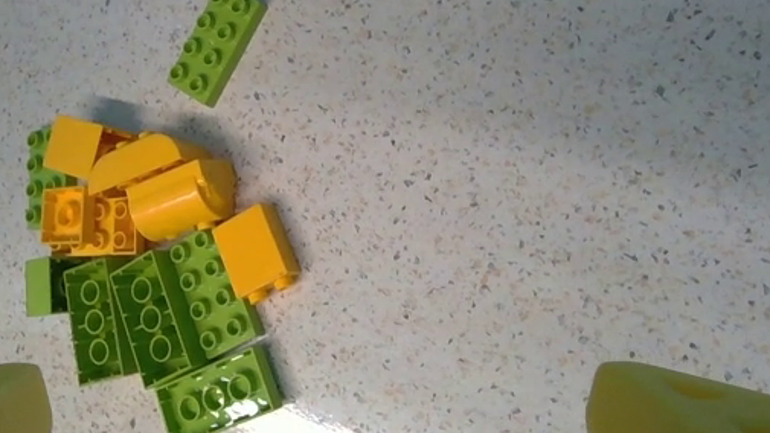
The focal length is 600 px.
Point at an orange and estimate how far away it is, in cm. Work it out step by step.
Pixel: (145, 195)
Endpoints: (132, 218), (235, 180)
Size in the image = sqrt((235 - 132)**2 + (218 - 180)**2) = 110 px
Physical size ~ 5.6 cm
Depth = focal length * physical size / size in the image = 600 * 5.6 / 110 = 30.5 cm
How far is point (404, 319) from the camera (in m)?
0.27
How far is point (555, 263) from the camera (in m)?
0.25
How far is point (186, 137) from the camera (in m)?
0.34
